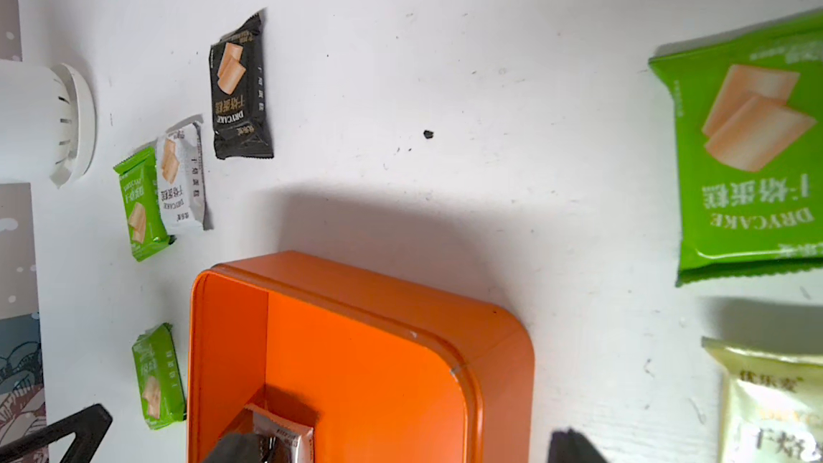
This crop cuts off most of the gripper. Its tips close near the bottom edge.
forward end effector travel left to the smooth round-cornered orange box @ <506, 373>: 3.1 inches
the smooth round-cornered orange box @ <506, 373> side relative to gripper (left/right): Right
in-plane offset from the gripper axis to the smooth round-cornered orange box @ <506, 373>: Right 1.7 inches, down 2.5 inches
